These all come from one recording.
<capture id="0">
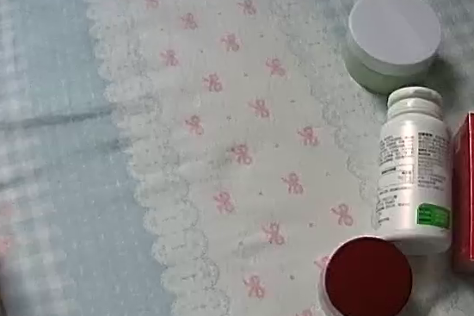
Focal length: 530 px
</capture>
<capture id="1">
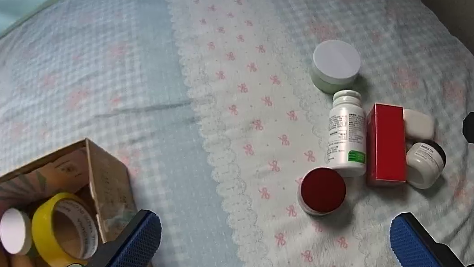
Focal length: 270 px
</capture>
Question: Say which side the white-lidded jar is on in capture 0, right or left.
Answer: Right.

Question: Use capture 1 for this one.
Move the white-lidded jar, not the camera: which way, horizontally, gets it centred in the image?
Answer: Left.

